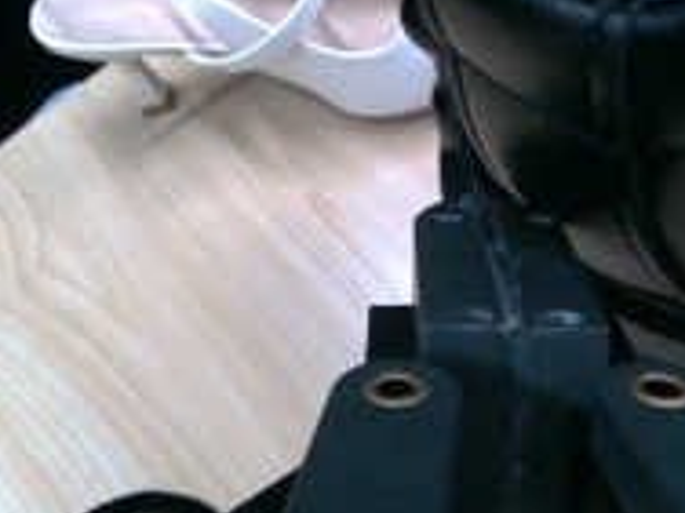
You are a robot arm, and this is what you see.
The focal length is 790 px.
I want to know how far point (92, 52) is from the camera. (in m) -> About 0.34m
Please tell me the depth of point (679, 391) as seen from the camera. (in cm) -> About 7cm
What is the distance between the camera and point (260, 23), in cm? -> About 31cm
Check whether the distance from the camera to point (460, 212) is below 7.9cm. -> No
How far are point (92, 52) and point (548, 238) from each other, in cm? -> About 29cm
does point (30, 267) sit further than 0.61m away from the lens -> No
